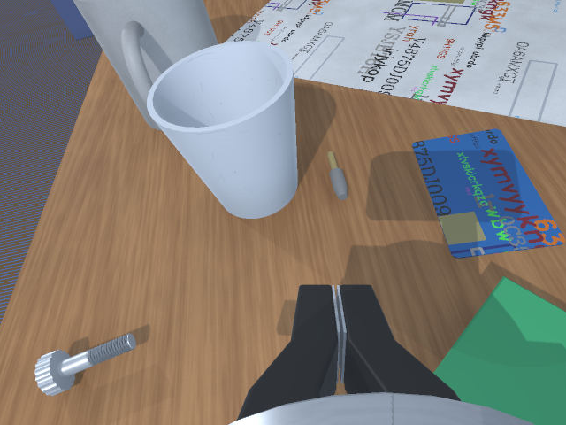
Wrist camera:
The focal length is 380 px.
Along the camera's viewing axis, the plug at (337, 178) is 22.3 cm out.
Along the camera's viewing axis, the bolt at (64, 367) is 17.9 cm out.
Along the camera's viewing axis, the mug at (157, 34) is 23.9 cm out.
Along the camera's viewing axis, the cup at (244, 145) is 17.3 cm out.
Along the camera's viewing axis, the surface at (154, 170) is 27.3 cm out.
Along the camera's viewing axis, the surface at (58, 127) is 190.3 cm out.
